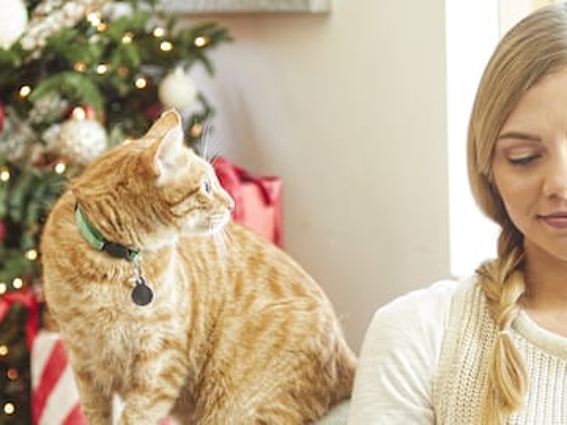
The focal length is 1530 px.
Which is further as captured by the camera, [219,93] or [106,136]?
[219,93]

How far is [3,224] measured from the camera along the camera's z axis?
10.6 ft

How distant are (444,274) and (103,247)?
1.35 meters

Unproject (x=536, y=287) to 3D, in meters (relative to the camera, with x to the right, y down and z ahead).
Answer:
(0.27, 0.08, 1.63)

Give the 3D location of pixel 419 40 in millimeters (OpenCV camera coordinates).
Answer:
(258, -327, 2913)

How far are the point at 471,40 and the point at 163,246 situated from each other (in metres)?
1.29

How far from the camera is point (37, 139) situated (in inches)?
129

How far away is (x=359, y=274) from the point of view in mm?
3254

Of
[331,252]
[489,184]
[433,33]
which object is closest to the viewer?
[489,184]

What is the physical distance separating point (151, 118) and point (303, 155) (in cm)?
35

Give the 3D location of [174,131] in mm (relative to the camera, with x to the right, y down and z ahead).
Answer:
(-118, -87, 1647)

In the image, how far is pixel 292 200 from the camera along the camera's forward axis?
3.53 metres

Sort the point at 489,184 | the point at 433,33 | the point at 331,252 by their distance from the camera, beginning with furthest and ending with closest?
the point at 331,252, the point at 433,33, the point at 489,184

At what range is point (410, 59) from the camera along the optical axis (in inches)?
116

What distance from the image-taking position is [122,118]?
339 cm

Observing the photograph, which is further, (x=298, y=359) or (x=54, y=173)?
(x=54, y=173)

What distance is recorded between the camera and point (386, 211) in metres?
3.12

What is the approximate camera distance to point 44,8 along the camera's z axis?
3.23 metres

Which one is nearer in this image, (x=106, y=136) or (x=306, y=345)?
(x=306, y=345)

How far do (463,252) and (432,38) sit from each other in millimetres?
408

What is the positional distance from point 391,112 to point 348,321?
1.72 ft

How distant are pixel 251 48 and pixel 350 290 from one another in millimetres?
678

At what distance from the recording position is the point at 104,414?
5.85 feet
